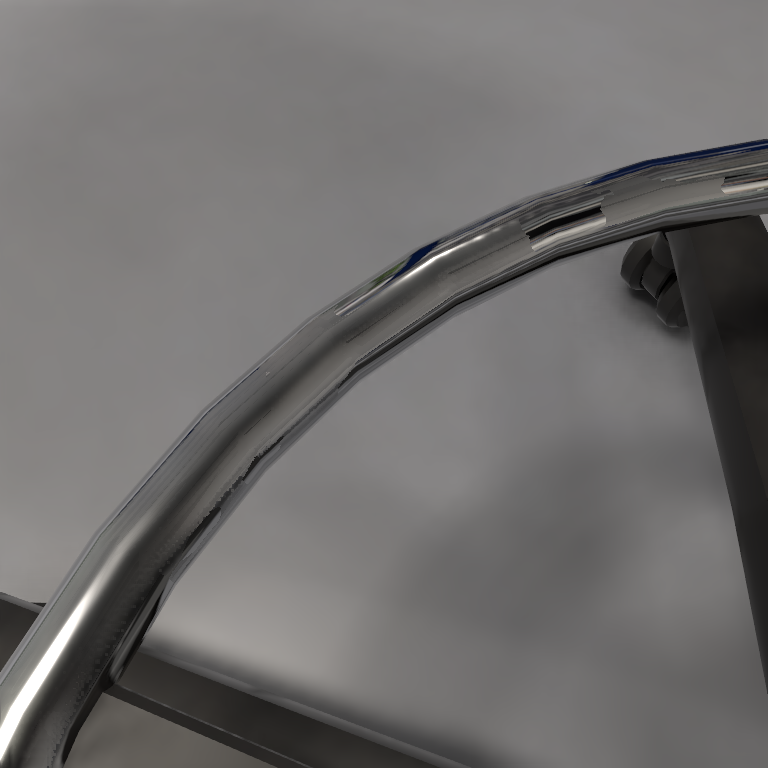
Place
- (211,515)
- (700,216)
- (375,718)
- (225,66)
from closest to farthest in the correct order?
(211,515) → (700,216) → (375,718) → (225,66)

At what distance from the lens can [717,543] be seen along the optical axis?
0.353 m

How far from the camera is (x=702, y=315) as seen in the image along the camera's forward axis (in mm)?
286

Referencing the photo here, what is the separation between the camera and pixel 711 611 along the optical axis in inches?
13.26

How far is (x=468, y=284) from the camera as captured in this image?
0.184 metres

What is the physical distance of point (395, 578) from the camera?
0.352 metres

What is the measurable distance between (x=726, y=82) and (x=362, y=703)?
1.637 ft

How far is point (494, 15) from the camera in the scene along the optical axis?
571 millimetres

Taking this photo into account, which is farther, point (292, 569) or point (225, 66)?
point (225, 66)

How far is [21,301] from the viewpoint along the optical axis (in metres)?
0.449

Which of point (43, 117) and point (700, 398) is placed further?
point (43, 117)

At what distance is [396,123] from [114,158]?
209 mm

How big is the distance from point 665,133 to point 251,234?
0.302m

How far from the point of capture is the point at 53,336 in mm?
435

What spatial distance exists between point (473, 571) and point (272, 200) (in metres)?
0.286

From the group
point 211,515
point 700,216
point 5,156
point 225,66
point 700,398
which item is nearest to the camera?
point 211,515

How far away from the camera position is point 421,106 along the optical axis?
0.522 meters

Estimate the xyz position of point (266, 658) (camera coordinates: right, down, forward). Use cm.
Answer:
(-5.7, 13.3, 33.6)

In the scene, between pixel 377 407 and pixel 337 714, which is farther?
pixel 377 407

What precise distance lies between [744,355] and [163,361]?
0.314m

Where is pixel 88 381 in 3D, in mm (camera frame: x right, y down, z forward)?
(-178, -2, 417)

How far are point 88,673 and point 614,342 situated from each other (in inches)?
13.65

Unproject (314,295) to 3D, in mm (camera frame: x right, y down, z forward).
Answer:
(-44, -56, 441)
